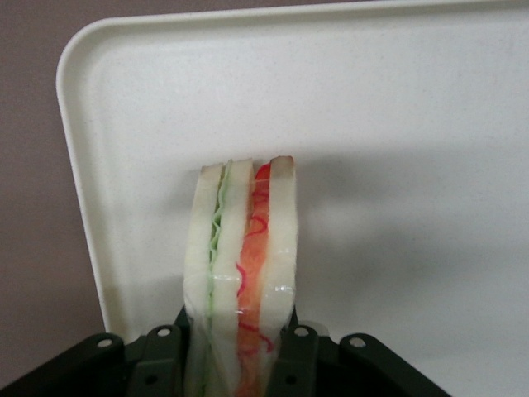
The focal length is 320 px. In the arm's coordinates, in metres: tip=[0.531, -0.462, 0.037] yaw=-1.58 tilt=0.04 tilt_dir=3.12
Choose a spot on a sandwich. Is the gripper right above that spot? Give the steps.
Sandwich: pixel (242, 273)
Going straight down, the gripper lands at: (242, 305)
Error right in the image ≈ 0.004 m
Error up in the image ≈ 0.034 m
Image right, in the arm's axes = (cos(yaw), sin(yaw)) = (cos(-1.58), sin(-1.58)) = (-0.009, -1.000)
Image up, in the arm's axes = (-sin(yaw), cos(yaw)) = (1.000, -0.009)
Move = error right · image right + error up · image up = 0.004 · (-0.009, -1.000) + 0.034 · (1.000, -0.009) = (0.034, -0.004) m
New position = tip + move = (0.531, -0.462) + (0.034, -0.004) = (0.565, -0.466) m
Distance to move = √(0.034² + (-0.004)²) = 0.034 m
Lined up (within 0.02 m)? 0.034 ≥ 0.02, so no
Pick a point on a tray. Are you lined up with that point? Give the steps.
Tray: pixel (397, 125)
Going straight down, the gripper lands at: (242, 305)
Error right in the image ≈ 0.085 m
Error up in the image ≈ 0.089 m
Image right, in the arm's axes = (cos(yaw), sin(yaw)) = (cos(-1.58), sin(-1.58)) = (-0.009, -1.000)
Image up, in the arm's axes = (-sin(yaw), cos(yaw)) = (1.000, -0.009)
Move = error right · image right + error up · image up = 0.085 · (-0.009, -1.000) + 0.089 · (1.000, -0.009) = (0.088, -0.086) m
New position = tip + move = (0.531, -0.462) + (0.088, -0.086) = (0.619, -0.548) m
Distance to move = √(0.088² + (-0.086)²) = 0.123 m
Lined up (within 0.02 m)? 0.123 ≥ 0.02, so no
